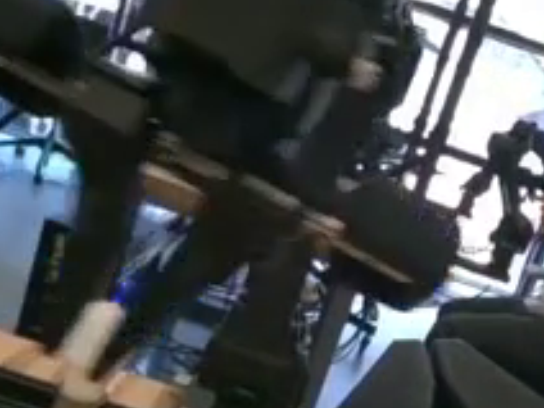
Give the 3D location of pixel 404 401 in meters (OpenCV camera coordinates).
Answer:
(0.014, 0.020, 0.083)

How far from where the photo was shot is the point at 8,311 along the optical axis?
313.2 centimetres

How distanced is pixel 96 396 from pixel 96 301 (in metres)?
0.41

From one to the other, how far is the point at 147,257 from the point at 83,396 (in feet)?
1.37

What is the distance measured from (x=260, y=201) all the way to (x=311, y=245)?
0.02 metres

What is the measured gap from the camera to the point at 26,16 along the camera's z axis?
28.4cm

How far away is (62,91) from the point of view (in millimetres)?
286

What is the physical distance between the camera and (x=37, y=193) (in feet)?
15.67

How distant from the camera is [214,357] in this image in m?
0.71

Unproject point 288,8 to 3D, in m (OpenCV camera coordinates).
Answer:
(0.006, -0.058, 0.250)

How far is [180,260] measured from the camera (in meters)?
0.29

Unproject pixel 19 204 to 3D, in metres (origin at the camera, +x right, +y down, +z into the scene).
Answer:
(-1.297, 0.005, 4.472)

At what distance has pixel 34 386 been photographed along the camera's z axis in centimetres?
80.5

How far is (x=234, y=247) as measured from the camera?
0.29 meters

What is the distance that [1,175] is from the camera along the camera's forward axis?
485.3 cm
